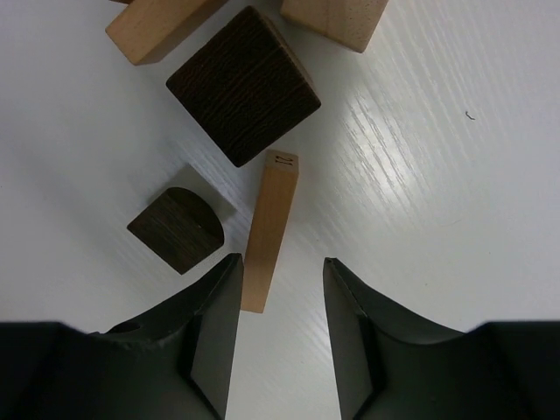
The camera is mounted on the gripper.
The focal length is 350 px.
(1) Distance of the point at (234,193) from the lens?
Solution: approx. 16.6 cm
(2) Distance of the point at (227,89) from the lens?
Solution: approx. 8.8 cm
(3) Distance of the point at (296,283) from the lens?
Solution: approx. 19.0 cm
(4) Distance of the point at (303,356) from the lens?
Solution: approx. 21.6 cm
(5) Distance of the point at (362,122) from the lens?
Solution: approx. 14.9 cm
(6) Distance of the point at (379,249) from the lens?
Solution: approx. 17.8 cm
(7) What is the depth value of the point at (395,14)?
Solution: approx. 13.0 cm
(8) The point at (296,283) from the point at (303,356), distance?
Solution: approx. 5.8 cm
